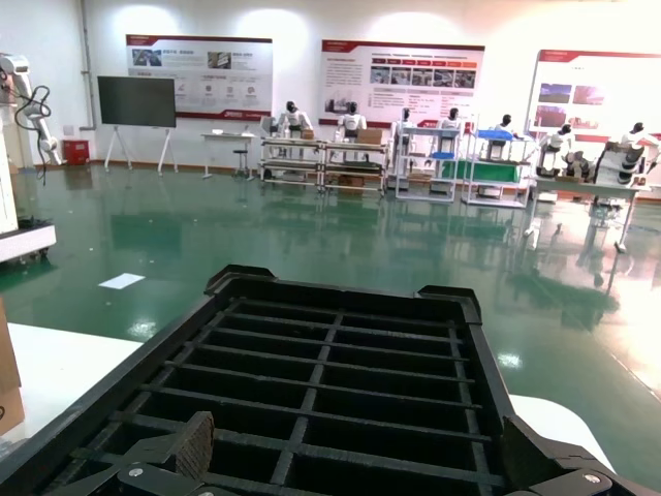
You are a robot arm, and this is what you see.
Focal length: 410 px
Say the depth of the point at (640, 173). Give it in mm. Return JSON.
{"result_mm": 3726}

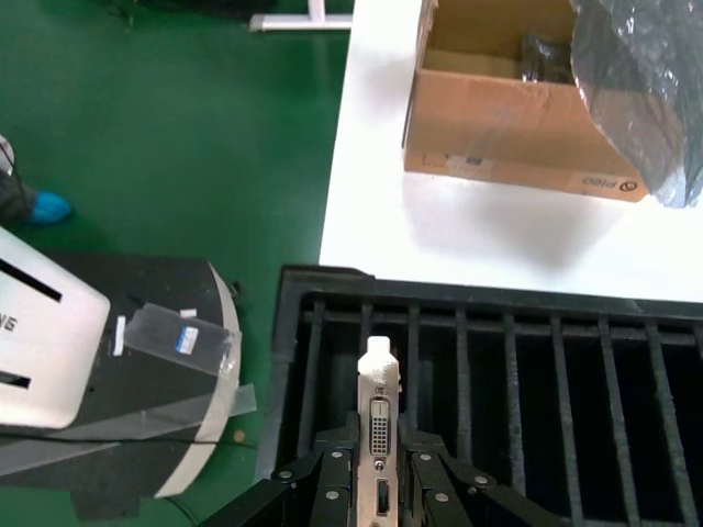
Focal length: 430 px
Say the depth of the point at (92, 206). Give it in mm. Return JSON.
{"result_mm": 1375}

